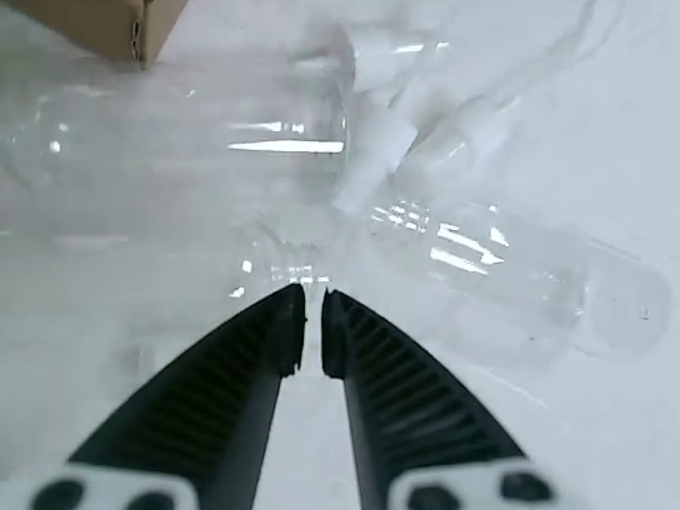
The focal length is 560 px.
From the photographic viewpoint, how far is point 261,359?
0.374 feet

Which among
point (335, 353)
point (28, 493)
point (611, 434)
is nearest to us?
point (28, 493)

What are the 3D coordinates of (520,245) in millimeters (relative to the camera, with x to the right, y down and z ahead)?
(75, -4, 234)

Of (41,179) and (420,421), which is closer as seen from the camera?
(420,421)

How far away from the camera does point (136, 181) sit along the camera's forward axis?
0.19m

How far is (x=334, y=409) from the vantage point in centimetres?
20.9

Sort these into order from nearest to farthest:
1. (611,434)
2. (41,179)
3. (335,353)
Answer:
(335,353) < (41,179) < (611,434)

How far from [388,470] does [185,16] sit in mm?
173

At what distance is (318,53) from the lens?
211mm

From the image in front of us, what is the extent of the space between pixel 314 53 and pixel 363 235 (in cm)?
7.1

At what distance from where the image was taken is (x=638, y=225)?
10.05 inches

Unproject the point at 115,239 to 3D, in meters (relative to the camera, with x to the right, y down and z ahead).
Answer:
(-0.076, -0.005, 0.191)

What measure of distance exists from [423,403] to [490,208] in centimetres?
14.6

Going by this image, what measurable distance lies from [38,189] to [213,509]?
14.3 centimetres

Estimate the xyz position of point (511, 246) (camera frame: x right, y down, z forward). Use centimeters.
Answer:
(7.1, -0.3, 23.3)

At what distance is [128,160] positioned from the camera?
19.0cm

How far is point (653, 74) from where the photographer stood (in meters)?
0.27

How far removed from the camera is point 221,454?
88mm

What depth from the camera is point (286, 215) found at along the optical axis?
20.8cm

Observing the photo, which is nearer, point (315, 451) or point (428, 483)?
point (428, 483)

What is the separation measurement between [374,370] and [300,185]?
0.363ft

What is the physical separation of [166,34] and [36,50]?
0.137ft
